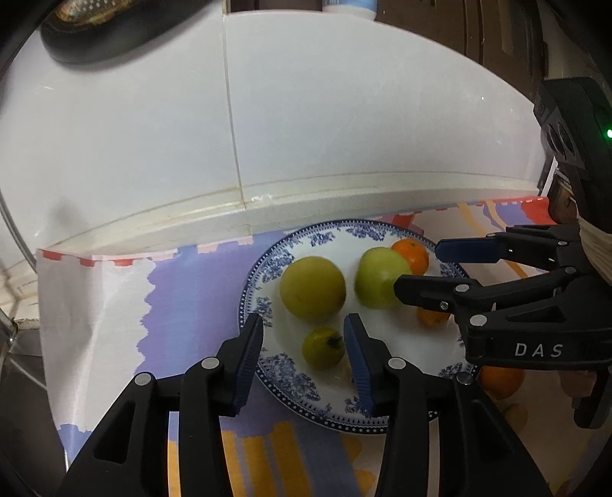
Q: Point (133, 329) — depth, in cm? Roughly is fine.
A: 17
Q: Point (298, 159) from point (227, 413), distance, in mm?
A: 227
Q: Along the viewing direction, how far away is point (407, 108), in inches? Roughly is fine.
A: 8
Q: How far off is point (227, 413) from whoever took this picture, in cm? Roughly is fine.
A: 7
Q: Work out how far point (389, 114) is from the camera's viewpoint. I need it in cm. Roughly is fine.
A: 21
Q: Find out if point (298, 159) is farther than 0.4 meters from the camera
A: no
